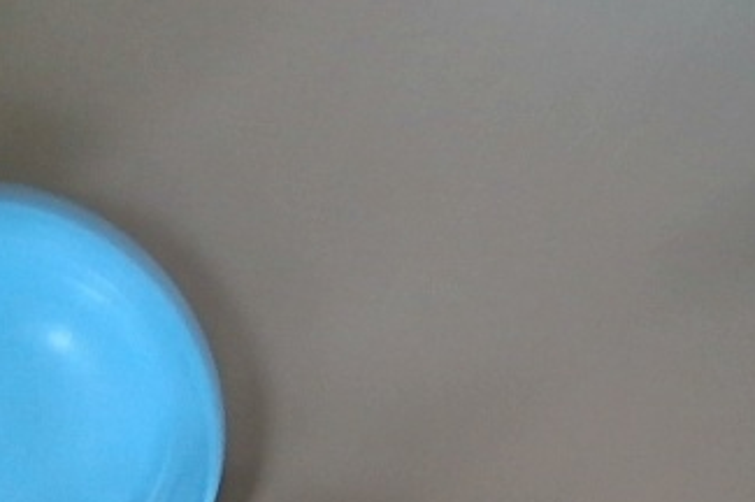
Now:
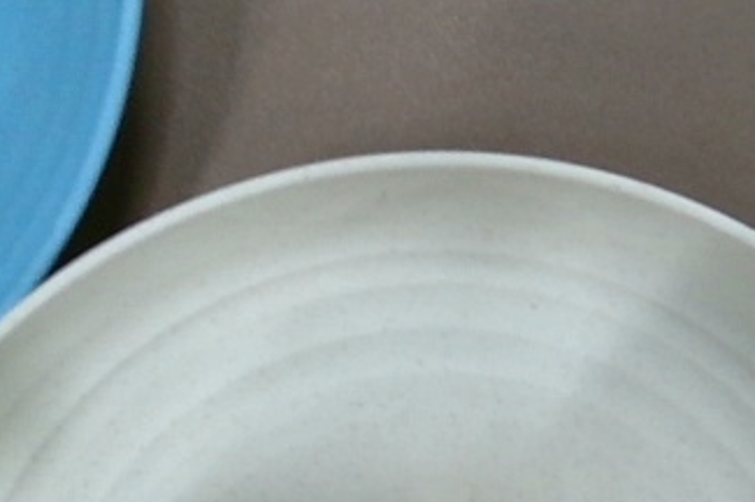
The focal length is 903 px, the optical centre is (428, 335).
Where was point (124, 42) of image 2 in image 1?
out of view
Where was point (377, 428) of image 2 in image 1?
out of view
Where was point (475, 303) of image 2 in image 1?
out of view
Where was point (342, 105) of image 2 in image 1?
out of view
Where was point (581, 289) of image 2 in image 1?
out of view
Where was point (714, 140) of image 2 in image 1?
out of view
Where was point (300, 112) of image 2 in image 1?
out of view
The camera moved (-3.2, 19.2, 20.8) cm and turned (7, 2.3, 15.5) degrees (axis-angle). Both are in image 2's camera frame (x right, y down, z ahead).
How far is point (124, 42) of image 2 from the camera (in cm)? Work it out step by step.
Match in image 1: out of view, so can't triangulate
Depth ≈ 15.4 cm
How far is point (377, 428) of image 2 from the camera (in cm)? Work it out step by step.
Match in image 1: out of view, so can't triangulate
Depth ≈ 17.8 cm
